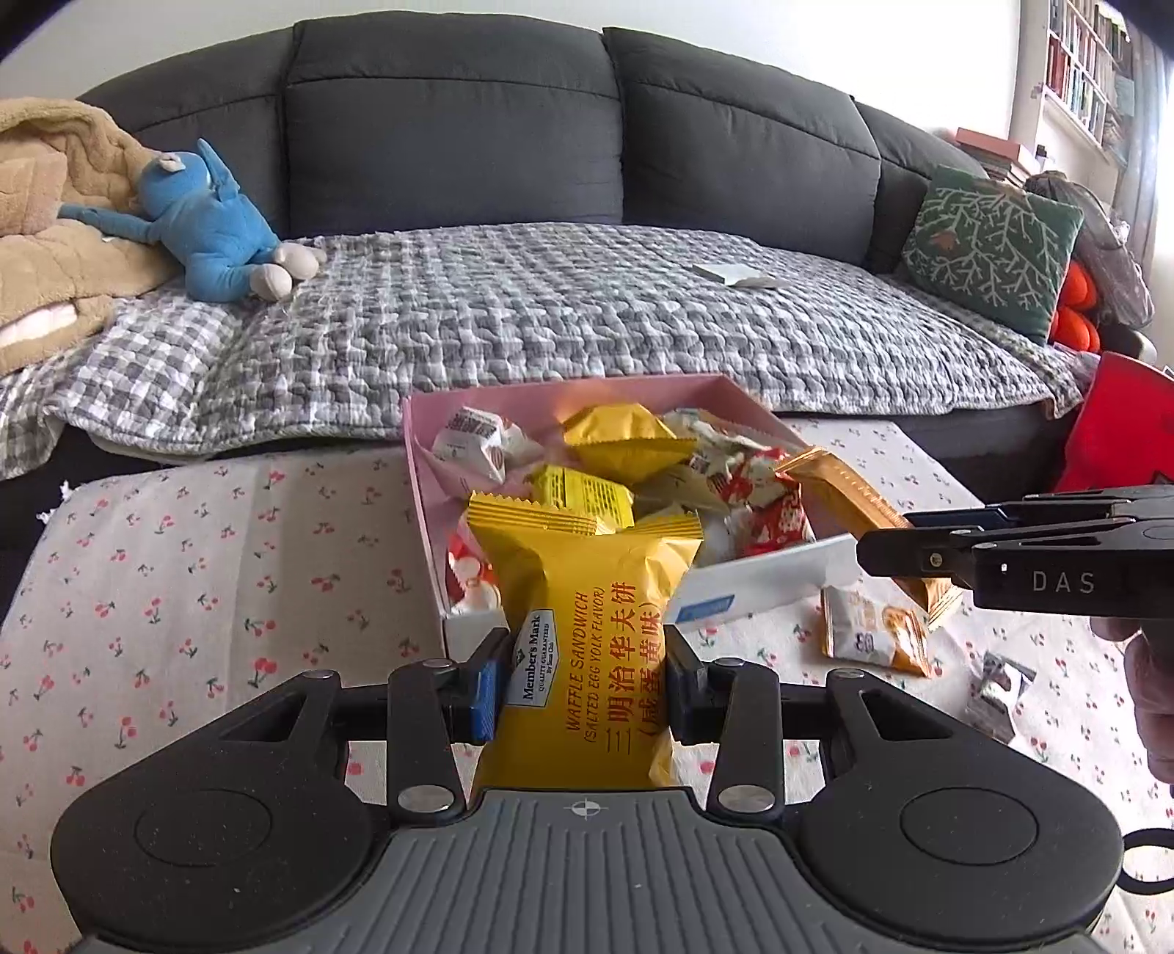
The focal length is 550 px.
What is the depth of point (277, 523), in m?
0.309
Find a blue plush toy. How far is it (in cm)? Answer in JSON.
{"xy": [193, 203], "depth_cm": 47.9}
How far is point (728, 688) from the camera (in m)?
0.103
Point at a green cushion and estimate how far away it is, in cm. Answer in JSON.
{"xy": [988, 246], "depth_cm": 81.7}
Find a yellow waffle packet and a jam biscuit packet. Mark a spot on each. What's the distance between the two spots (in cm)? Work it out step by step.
Yellow waffle packet: at (621, 442), depth: about 30.3 cm
Jam biscuit packet: at (862, 630), depth: about 27.1 cm
Difference in the image plane: about 16.9 cm
Depth difference = 30.3 - 27.1 = 3.2 cm
Total distance = sqrt(difference in the image plane^2 + depth difference^2) = sqrt(16.9^2 + 3.2^2) = 17.2 cm
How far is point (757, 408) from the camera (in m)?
0.396
